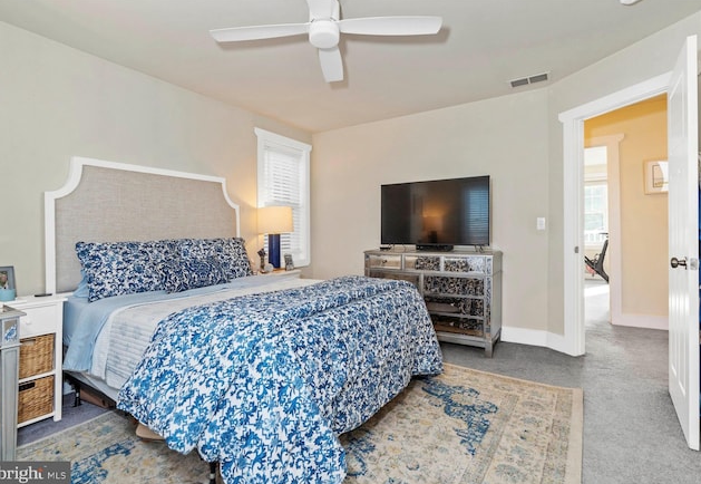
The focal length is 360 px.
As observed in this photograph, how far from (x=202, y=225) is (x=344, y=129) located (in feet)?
7.66

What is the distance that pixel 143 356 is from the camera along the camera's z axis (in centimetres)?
176

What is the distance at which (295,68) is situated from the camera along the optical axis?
10.2 feet

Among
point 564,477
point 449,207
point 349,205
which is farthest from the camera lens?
point 349,205

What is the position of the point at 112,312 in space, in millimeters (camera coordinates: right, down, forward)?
(-1404, 416, 2131)

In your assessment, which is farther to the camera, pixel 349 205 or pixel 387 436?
pixel 349 205

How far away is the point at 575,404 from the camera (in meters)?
2.41

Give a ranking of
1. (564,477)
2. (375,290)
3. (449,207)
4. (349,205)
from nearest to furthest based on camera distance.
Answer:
1. (564,477)
2. (375,290)
3. (449,207)
4. (349,205)

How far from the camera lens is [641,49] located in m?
2.75

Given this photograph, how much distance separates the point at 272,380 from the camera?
1.45 metres

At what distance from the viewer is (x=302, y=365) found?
1.57 m

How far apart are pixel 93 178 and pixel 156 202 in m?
0.51

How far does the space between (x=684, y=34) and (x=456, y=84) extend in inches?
63.7

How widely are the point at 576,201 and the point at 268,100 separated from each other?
3200 millimetres

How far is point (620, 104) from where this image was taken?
296 centimetres

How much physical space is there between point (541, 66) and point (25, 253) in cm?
425

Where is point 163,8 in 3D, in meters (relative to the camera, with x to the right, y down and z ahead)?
(-1.17, -1.46, 2.25)

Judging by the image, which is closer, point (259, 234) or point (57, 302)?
point (57, 302)

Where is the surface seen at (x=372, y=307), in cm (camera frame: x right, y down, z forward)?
(13, 39, 218)

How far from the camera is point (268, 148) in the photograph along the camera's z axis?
4.48 m

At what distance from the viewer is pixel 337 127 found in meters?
4.87

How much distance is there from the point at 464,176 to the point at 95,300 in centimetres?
359

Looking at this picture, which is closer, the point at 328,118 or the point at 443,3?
the point at 443,3
